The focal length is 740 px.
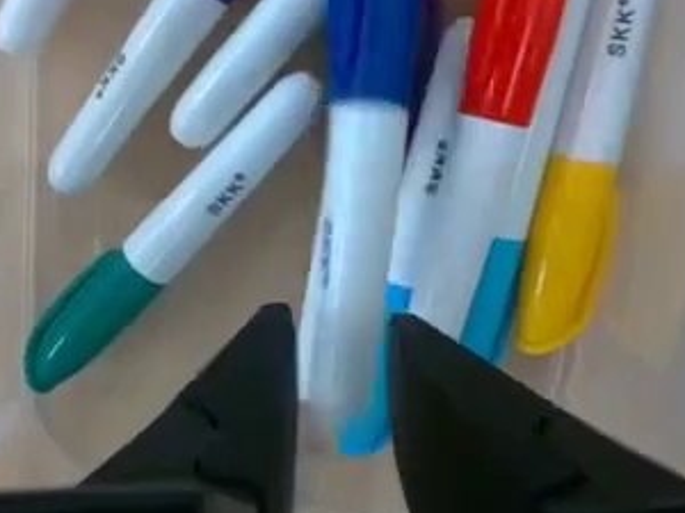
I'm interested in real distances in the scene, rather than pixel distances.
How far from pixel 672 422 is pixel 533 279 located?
0.045 meters

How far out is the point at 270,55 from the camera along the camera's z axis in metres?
0.135

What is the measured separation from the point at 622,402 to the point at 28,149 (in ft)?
0.434

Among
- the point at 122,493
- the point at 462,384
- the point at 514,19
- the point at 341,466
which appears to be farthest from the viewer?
the point at 341,466

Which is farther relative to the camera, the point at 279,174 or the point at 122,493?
the point at 279,174

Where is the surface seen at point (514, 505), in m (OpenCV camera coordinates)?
(0.014, 0.021, 0.064)

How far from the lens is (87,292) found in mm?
146

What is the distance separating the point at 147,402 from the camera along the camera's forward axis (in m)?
0.160

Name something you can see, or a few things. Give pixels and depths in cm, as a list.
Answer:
- green-capped marker (176,261): 14.2 cm
- yellow-capped marker (592,119): 13.5 cm

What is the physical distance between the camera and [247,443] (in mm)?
67

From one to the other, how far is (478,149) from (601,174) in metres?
0.024

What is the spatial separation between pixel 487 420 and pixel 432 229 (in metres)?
0.065

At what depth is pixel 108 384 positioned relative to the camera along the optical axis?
0.522ft

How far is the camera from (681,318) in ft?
0.492

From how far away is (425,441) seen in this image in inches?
3.35

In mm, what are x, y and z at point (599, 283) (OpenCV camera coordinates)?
(49, 5, 146)

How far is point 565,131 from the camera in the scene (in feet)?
0.450

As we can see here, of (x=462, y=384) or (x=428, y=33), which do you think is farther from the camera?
(x=428, y=33)
